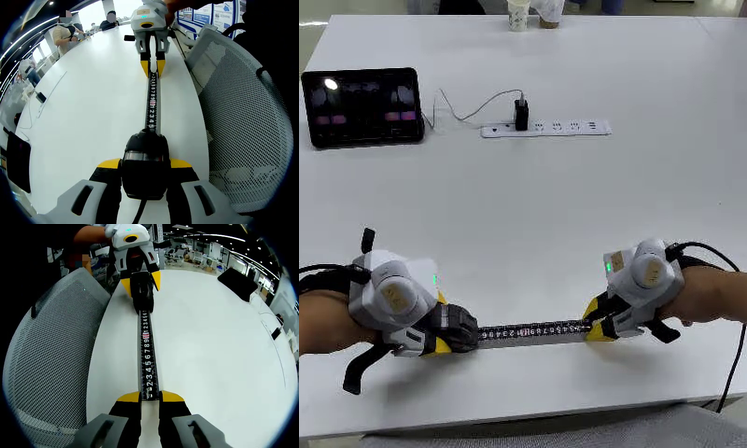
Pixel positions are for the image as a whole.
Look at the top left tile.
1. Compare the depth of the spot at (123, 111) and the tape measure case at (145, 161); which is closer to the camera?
tape measure case at (145, 161)
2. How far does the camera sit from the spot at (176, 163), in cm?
9.4
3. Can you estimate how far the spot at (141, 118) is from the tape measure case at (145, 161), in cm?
12.6
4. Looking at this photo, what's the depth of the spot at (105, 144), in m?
0.172
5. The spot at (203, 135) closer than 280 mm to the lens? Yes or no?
Yes.
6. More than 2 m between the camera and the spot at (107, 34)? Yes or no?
No.
